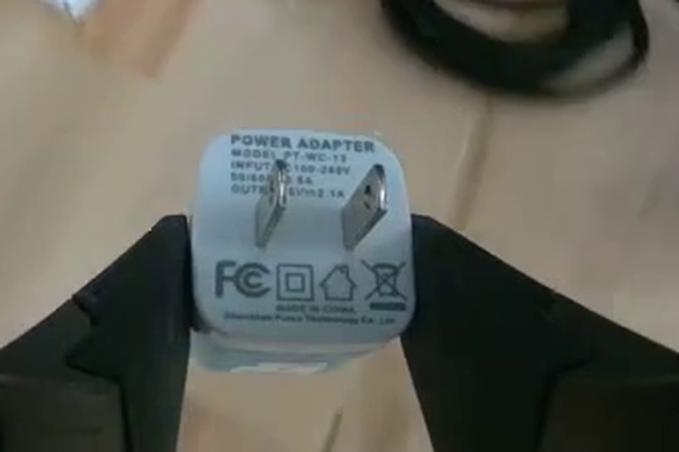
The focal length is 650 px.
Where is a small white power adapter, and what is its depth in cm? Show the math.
Pixel: (303, 233)
Opposite edges: (192, 250), (413, 250)
Size in pixels = 413 − 192 = 221 px
True size ≈ 3.2 cm
Distance from the camera = focal length × true size ÷ size in pixels = 650 × 3.2 ÷ 221 = 9.4 cm
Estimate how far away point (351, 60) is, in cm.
20.9
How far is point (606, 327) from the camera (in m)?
0.069
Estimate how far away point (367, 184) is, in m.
0.095
